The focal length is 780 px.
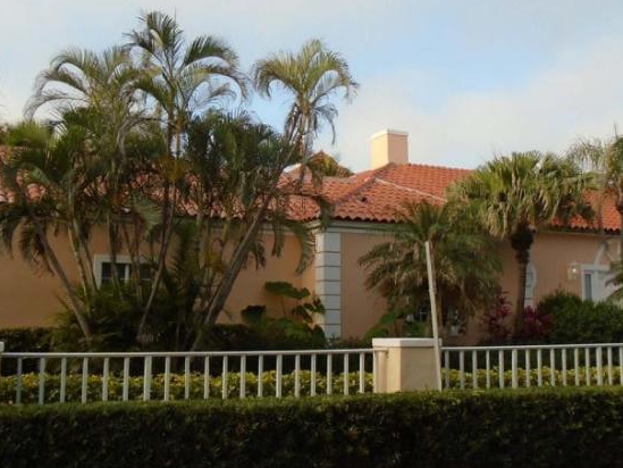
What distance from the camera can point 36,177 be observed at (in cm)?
1069

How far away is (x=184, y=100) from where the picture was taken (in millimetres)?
11198

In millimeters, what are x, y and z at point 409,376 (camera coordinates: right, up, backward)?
(917, -1336, -7230)

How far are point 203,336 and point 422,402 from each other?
5610mm

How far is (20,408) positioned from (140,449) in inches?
34.5

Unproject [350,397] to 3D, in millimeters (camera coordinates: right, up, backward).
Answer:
(320, -1346, -6383)

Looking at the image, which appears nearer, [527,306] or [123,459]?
[123,459]

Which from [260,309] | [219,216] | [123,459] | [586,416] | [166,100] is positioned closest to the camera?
[123,459]

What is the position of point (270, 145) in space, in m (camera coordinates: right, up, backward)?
(-0.59, 1.28, -11.42)

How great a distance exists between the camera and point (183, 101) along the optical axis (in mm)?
11191

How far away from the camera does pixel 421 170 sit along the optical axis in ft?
73.2

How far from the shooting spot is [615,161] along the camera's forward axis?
641 inches

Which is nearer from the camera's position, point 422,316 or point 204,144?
point 204,144

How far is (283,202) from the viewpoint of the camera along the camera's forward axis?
12.1 metres

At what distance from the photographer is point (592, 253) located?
777 inches

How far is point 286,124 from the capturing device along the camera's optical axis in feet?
39.2

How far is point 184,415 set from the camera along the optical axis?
5.76 meters

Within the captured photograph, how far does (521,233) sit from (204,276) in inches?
295

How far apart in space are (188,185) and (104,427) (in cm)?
635

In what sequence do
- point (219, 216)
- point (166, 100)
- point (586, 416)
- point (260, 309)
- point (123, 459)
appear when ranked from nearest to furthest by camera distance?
1. point (123, 459)
2. point (586, 416)
3. point (166, 100)
4. point (219, 216)
5. point (260, 309)

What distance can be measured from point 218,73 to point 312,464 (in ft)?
22.7

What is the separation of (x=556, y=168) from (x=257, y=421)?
11.8 m
